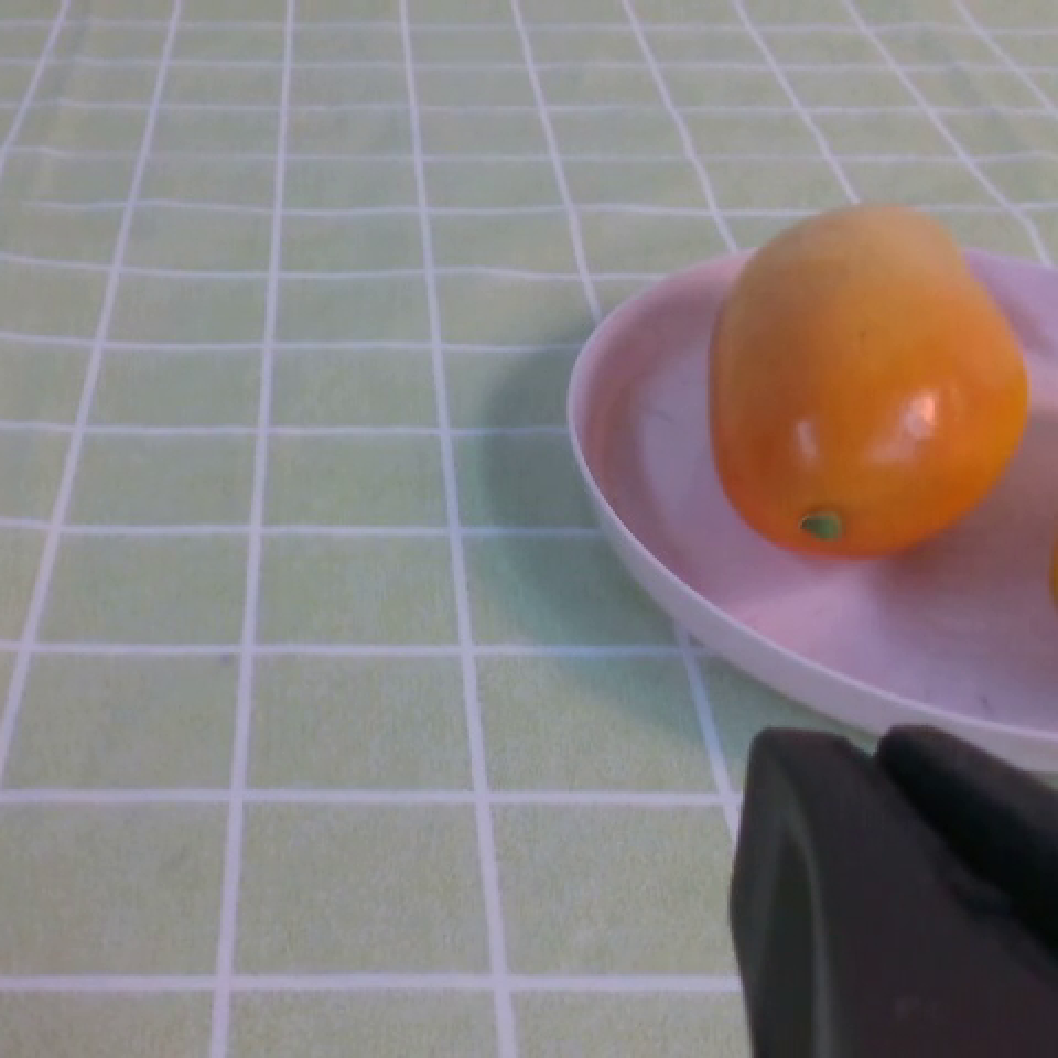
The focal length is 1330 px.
Estimate the fruit at (869,375)'s real width, not how big it looks in the image.
A) 25 mm B) 41 mm C) 15 mm D) 69 mm
D) 69 mm
How far is the fruit at (869,375) from me, looking through this camera?
A) 63 mm B) 131 mm C) 31 mm D) 270 mm
D) 270 mm
Not the pixel distance, the real one: how far is the pink plate at (937,633) from the fruit at (869,375)?
A) 116 mm B) 64 mm C) 212 mm D) 35 mm
B) 64 mm
